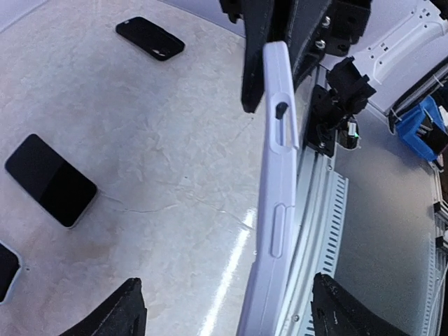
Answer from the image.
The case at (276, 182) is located 5.0 cm from the end effector's fingertips.
